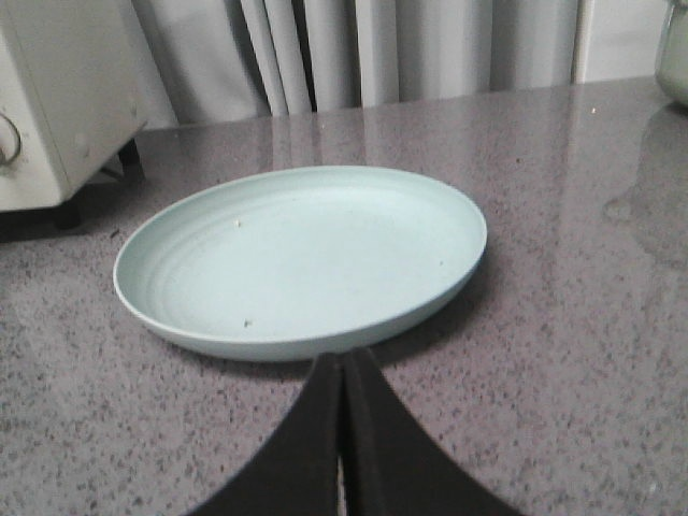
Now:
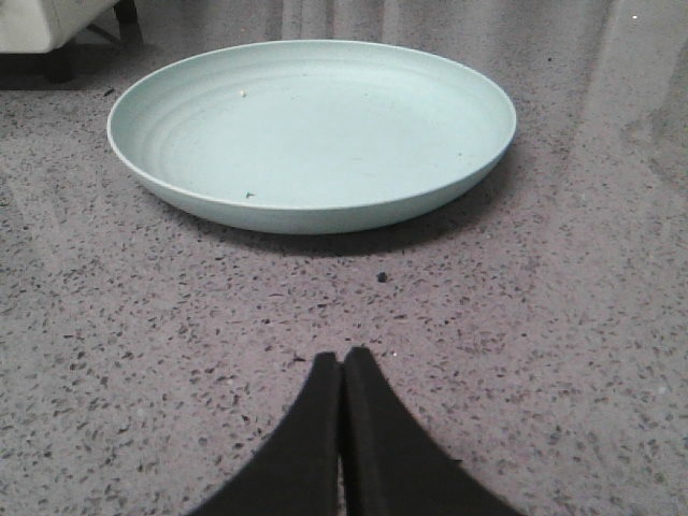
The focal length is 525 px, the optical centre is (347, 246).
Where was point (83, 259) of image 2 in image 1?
[93, 405]
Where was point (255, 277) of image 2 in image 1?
[255, 408]
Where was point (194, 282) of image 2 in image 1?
[197, 418]
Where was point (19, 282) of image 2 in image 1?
[34, 435]
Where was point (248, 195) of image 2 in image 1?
[246, 323]
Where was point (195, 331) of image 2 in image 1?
[200, 470]
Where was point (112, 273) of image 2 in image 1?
[121, 417]
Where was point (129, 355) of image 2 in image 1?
[139, 501]
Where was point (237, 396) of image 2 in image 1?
out of view
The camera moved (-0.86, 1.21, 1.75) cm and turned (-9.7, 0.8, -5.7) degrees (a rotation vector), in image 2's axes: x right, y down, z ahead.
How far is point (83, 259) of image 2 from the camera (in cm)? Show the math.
Match in image 1: (93, 405)
Lens distortion: small
Without the rotation = (93, 405) rotated by (9.7, -0.8, 5.7) degrees = (82, 287)
Shift in y = 287 − 259 = 28 px
Pixels from centre = 287 − 246 = 41 px
Depth = (focal length × move down − pixels from centre × move ahead) / shift = (525 × 1.21 − 41 × 1.75) / 28 = (635.25 − 71.75) / 28 = 563.5 / 28 = 20.1 cm
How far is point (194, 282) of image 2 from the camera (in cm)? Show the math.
Match in image 1: (197, 418)
Lens distortion: small
Without the rotation = (197, 418) rotated by (9.7, -0.8, 5.7) degrees = (183, 309)
Shift in y = 309 − 282 = 27 px
Pixels from centre = 309 − 246 = 63 px
Depth = (focal length × move down − pixels from centre × move ahead) / shift = (525 × 1.21 − 63 × 1.75) / 27 = (635.25 − 110.25) / 27 = 525 / 27 = 19.4 cm
